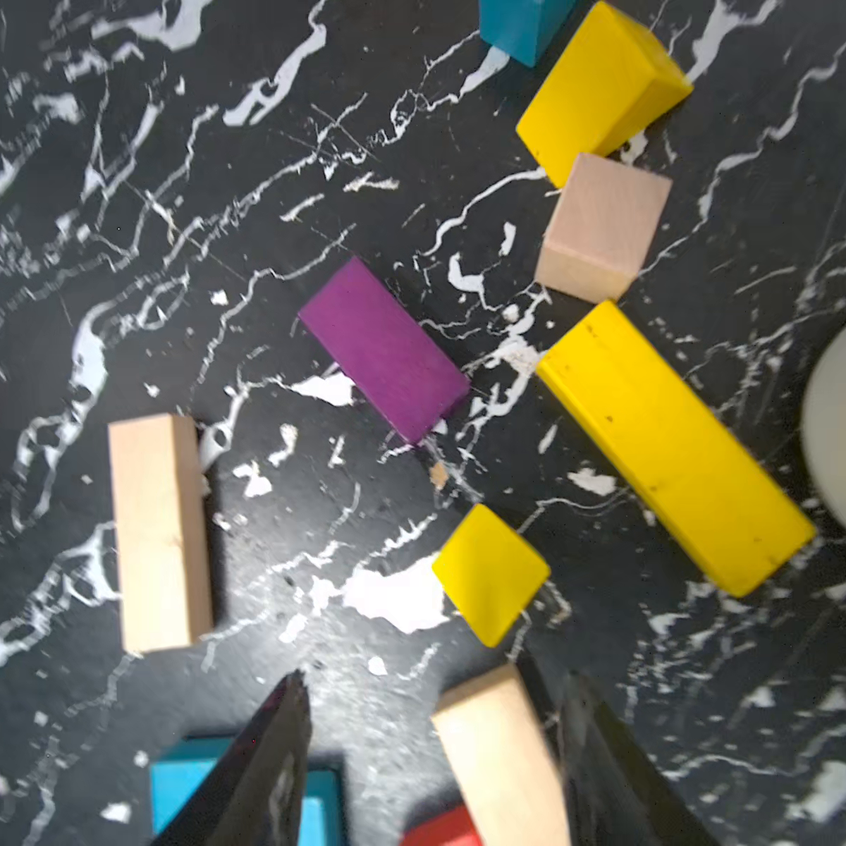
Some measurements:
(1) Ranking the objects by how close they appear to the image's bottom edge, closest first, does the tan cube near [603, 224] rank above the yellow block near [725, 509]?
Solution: No
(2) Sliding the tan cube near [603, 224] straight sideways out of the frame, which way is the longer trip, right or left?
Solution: Left
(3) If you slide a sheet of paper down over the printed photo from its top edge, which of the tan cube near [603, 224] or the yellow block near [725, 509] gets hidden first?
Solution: The tan cube
